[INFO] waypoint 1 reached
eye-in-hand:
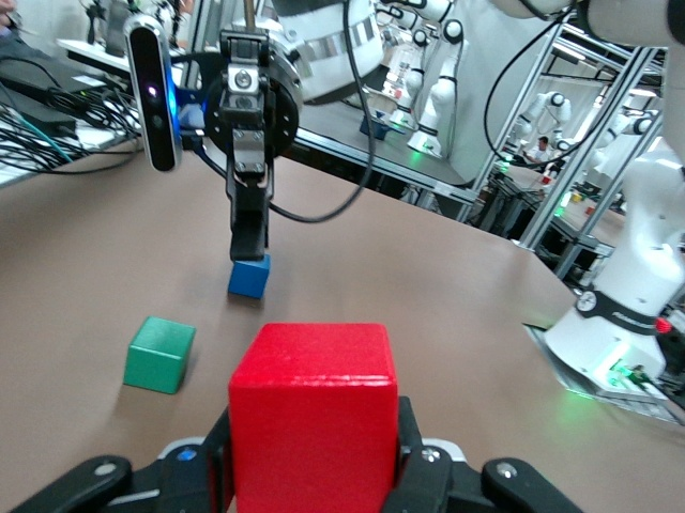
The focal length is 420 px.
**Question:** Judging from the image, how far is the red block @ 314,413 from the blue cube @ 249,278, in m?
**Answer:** 0.492 meters

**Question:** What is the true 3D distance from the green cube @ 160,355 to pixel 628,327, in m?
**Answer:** 0.762 meters

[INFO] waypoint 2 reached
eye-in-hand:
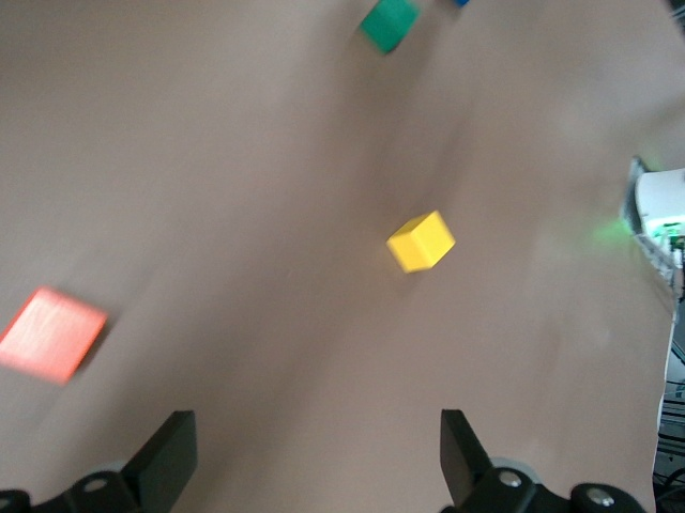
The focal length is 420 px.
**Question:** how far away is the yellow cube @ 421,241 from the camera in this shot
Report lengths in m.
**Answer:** 0.483 meters

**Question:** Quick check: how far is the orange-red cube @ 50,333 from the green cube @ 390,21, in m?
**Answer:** 0.495 meters

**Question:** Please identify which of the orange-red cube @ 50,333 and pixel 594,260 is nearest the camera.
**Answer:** The orange-red cube @ 50,333

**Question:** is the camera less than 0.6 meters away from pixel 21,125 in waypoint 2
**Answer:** Yes

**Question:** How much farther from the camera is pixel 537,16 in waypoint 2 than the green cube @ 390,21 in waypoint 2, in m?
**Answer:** 0.291 meters

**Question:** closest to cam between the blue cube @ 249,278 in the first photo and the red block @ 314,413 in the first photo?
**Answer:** The red block

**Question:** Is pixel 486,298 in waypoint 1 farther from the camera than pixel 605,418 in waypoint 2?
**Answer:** Yes

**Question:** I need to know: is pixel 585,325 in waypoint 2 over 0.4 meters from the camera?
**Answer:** Yes

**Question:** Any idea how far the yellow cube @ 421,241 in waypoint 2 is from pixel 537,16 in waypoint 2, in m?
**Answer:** 0.631 meters

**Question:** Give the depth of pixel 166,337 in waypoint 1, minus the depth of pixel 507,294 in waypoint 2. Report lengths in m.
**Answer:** -0.216 meters

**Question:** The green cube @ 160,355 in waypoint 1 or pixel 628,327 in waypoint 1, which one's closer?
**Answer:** The green cube @ 160,355 in waypoint 1

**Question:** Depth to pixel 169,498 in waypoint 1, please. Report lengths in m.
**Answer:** 0.094 meters

